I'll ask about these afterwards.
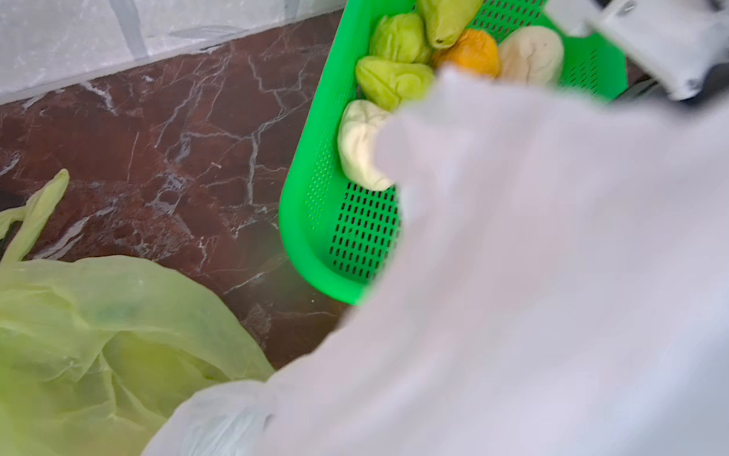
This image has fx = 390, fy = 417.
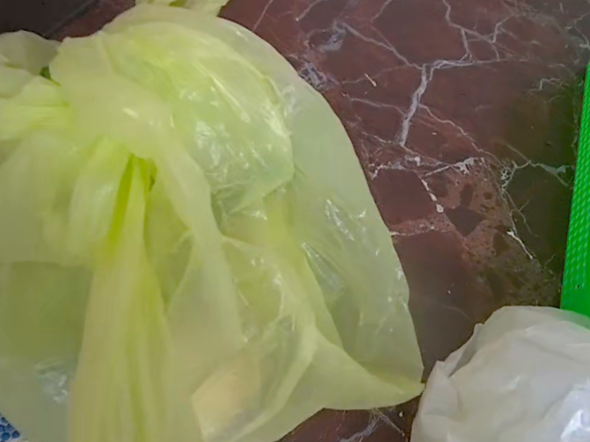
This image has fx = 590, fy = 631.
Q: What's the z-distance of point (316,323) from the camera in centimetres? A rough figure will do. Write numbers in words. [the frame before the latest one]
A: Thirty-seven centimetres.
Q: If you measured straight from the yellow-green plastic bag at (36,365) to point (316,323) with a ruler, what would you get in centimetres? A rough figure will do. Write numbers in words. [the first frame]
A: Twenty-three centimetres.
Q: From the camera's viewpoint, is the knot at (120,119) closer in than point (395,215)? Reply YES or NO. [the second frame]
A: YES.
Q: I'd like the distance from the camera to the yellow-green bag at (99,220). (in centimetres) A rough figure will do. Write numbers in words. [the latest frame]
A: Twenty centimetres.
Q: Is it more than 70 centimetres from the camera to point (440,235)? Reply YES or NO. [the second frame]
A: NO.
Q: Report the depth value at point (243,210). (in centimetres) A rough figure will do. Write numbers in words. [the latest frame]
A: Twenty-five centimetres.
